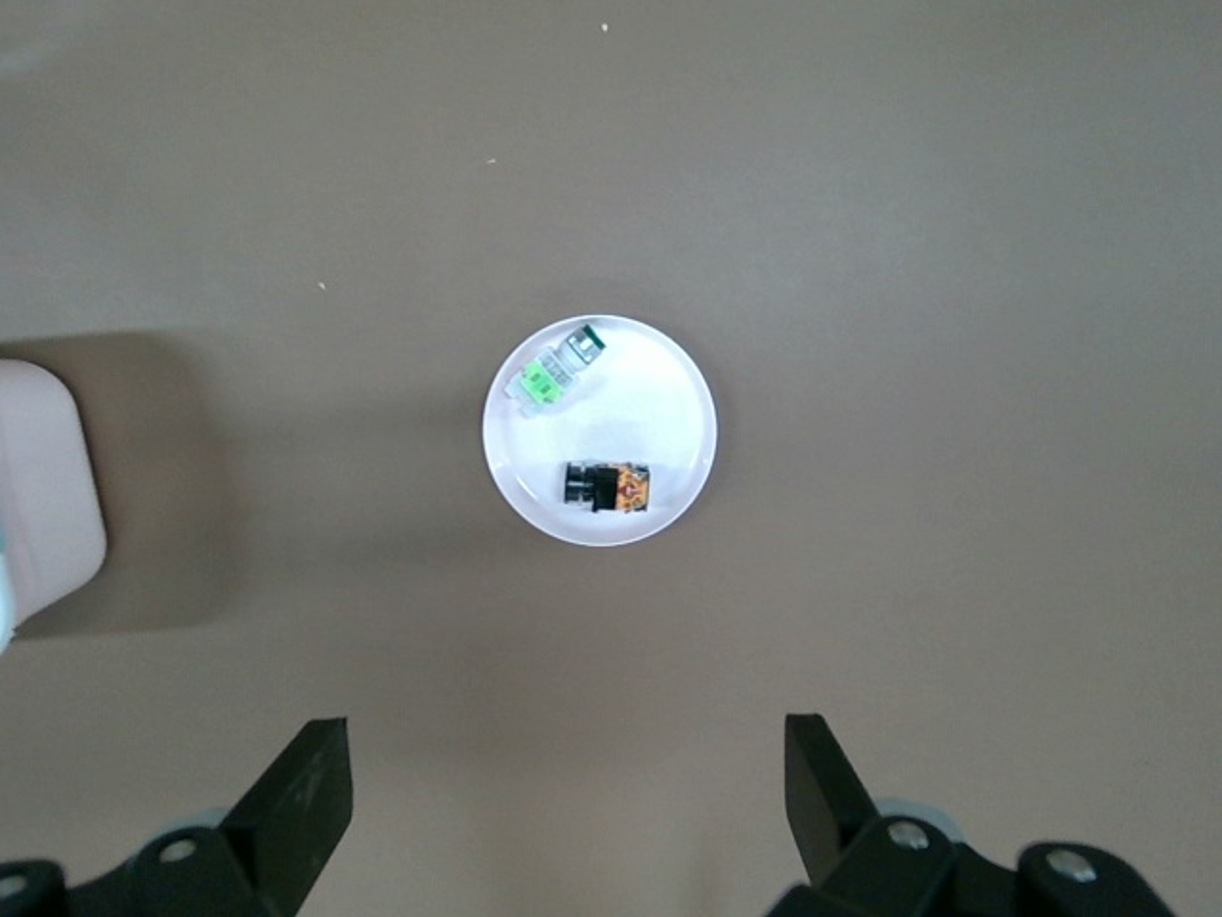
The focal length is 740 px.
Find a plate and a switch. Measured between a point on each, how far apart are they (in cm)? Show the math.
Plate: pixel (673, 400), depth ≈ 59.2 cm
Switch: pixel (611, 486), depth ≈ 58.9 cm
Offset across the image ≈ 8.4 cm
Depth offset = 59.2 − 58.9 = 0.3 cm
Straight-line distance = √(offset across the image² + depth offset²) = √(8.4² + 0.3²) = 8.4 cm
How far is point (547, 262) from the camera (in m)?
0.583
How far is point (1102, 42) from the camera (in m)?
0.539
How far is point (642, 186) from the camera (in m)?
0.570
